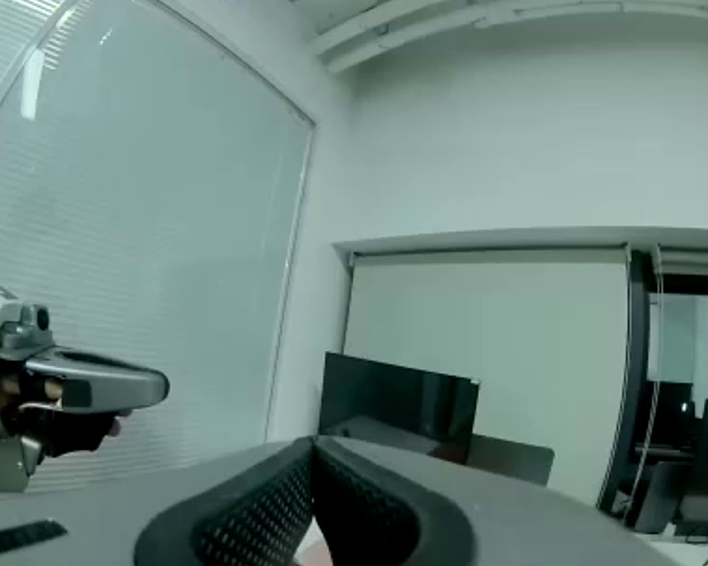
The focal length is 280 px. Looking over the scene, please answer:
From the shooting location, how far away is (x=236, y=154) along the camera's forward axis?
1034mm

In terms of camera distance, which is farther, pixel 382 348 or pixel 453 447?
pixel 382 348

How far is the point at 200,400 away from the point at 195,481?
1.101 meters

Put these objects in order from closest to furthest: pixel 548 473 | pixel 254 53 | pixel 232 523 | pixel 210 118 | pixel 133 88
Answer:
pixel 232 523, pixel 133 88, pixel 548 473, pixel 210 118, pixel 254 53

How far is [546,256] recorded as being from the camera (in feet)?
3.775

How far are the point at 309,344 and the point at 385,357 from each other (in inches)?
16.32

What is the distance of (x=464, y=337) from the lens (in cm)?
127.8

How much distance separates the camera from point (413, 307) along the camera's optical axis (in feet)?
4.762

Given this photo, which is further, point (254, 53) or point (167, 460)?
point (254, 53)

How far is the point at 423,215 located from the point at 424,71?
1087 millimetres

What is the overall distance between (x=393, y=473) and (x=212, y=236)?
3.527 ft

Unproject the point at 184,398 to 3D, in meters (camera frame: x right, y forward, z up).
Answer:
(-0.621, 0.880, -0.434)

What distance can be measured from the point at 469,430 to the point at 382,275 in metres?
0.944

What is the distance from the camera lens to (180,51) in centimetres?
78.1

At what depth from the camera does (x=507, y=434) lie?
1.067 metres

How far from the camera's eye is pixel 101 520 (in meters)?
0.036

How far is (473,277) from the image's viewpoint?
131.4 centimetres

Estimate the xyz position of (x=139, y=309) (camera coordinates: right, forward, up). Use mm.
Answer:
(-696, 757, -83)

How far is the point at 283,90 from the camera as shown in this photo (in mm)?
1187

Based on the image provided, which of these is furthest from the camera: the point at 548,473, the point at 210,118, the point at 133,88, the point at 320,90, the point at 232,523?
the point at 320,90

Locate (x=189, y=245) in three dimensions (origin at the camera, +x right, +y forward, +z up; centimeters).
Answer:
(-58.5, 90.2, 14.0)

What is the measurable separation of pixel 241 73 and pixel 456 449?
1.701 meters

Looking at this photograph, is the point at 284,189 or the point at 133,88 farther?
the point at 284,189
